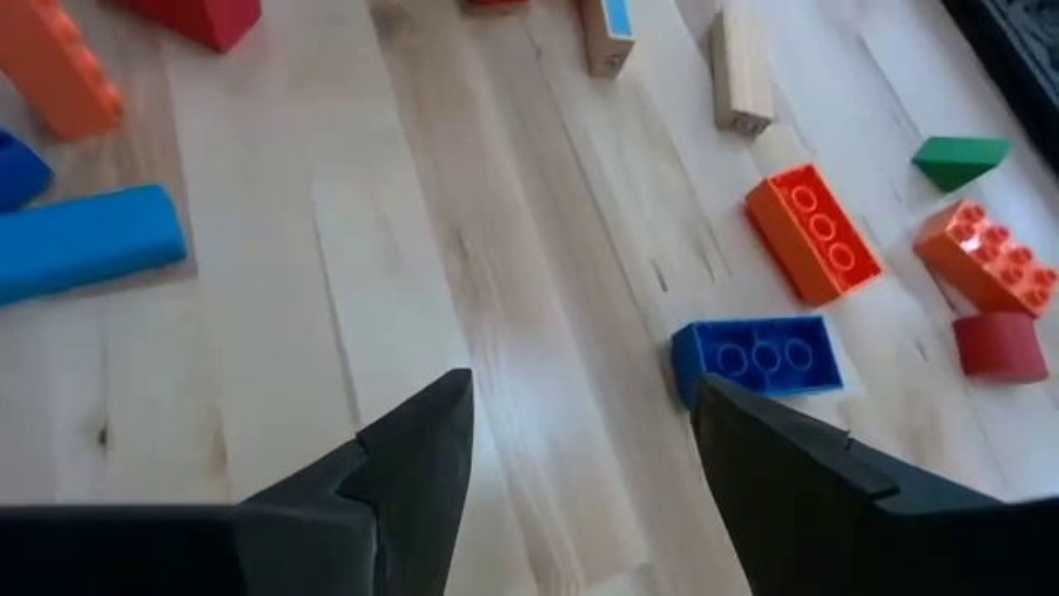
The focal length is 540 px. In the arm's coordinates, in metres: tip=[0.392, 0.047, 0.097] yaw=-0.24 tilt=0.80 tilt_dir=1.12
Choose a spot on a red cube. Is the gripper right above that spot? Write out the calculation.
Red cube: at (1001, 346)
Spot straight below the gripper: (511, 459)
Gap right in the image ≈ 0.238 m
Gap up in the image ≈ 0.058 m
Image right, in the arm's axes = (cos(yaw), sin(yaw)) = (cos(-0.24), sin(-0.24)) = (0.971, -0.238)
Image up, in the arm's axes = (-sin(yaw), cos(yaw)) = (0.238, 0.971)
Move = gap right × image right + gap up × image up = 0.238 × (0.971, -0.238) + 0.058 × (0.238, 0.971) = (0.245, 0.000) m
New position = tip + move = (0.392, 0.047) + (0.245, 0.000) = (0.637, 0.047) m
Distance to move = √(0.245² + 0.000²) = 0.245 m
Lined up (within 0.02 m)? 0.245 ≥ 0.02, so no
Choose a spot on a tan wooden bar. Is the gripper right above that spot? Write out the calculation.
Tan wooden bar: at (740, 75)
Spot straight below the gripper: (511, 459)
Gap right in the image ≈ 0.114 m
Gap up in the image ≈ 0.196 m
Image right, in the arm's axes = (cos(yaw), sin(yaw)) = (cos(-0.24), sin(-0.24)) = (0.971, -0.238)
Image up, in the arm's axes = (-sin(yaw), cos(yaw)) = (0.238, 0.971)
Move = gap right × image right + gap up × image up = 0.114 × (0.971, -0.238) + 0.196 × (0.238, 0.971) = (0.157, 0.163) m
New position = tip + move = (0.392, 0.047) + (0.157, 0.163) = (0.549, 0.210) m
Distance to move = √(0.157² + 0.163²) = 0.226 m
Lined up (within 0.02 m)? 0.226 ≥ 0.02, so no
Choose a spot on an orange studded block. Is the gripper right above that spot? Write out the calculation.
Orange studded block: at (811, 234)
Spot straight below the gripper: (511, 459)
Gap right in the image ≈ 0.135 m
Gap up in the image ≈ 0.102 m
Image right, in the arm's axes = (cos(yaw), sin(yaw)) = (cos(-0.24), sin(-0.24)) = (0.971, -0.238)
Image up, in the arm's axes = (-sin(yaw), cos(yaw)) = (0.238, 0.971)
Move = gap right × image right + gap up × image up = 0.135 × (0.971, -0.238) + 0.102 × (0.238, 0.971) = (0.155, 0.067) m
New position = tip + move = (0.392, 0.047) + (0.155, 0.067) = (0.547, 0.114) m
Distance to move = √(0.155² + 0.067²) = 0.169 m
Lined up (within 0.02 m)? 0.169 ≥ 0.02, so no
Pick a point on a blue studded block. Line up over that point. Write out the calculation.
Blue studded block: at (760, 355)
Spot straight below the gripper: (511, 459)
Gap right in the image ≈ 0.098 m
Gap up in the image ≈ 0.041 m
Image right, in the arm's axes = (cos(yaw), sin(yaw)) = (cos(-0.24), sin(-0.24)) = (0.971, -0.238)
Image up, in the arm's axes = (-sin(yaw), cos(yaw)) = (0.238, 0.971)
Move = gap right × image right + gap up × image up = 0.098 × (0.971, -0.238) + 0.041 × (0.238, 0.971) = (0.105, 0.016) m
New position = tip + move = (0.392, 0.047) + (0.105, 0.016) = (0.497, 0.063) m
Distance to move = √(0.105² + 0.016²) = 0.106 m
Lined up before the move (within 0.02 m)? 0.106 ≥ 0.02, so no
